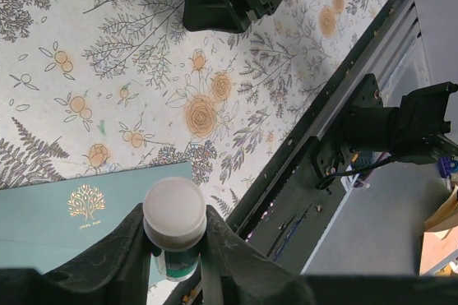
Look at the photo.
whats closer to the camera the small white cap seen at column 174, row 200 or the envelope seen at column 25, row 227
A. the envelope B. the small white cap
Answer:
B
